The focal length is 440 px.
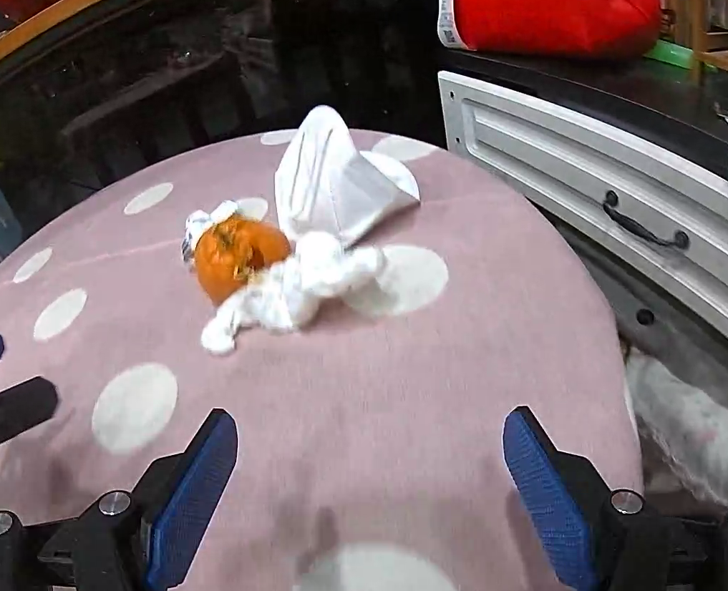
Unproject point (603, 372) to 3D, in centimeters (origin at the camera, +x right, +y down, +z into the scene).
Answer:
(11.8, 3.8, 19.2)

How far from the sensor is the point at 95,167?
107.3 centimetres

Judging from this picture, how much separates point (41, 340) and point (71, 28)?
1.256ft

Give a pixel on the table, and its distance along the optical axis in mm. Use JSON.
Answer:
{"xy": [413, 383], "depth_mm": 215}

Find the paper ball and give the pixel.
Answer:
[200,225]

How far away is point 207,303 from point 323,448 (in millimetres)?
154

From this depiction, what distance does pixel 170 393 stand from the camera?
24.4 centimetres

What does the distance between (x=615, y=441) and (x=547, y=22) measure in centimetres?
46.3

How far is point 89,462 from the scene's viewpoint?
214mm

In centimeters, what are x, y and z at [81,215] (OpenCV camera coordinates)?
(-40.0, -11.4, 52.5)

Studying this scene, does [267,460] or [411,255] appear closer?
[267,460]

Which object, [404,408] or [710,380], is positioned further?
[710,380]

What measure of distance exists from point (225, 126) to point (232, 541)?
1.194 meters

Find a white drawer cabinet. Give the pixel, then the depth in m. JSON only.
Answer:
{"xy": [692, 269], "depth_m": 0.344}

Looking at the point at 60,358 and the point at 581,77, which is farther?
the point at 581,77

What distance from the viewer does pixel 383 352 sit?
23.5 cm

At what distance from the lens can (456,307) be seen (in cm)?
24.8

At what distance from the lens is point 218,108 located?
1.137m

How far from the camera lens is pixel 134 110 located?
113.2cm

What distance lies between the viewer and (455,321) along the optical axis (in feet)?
0.787
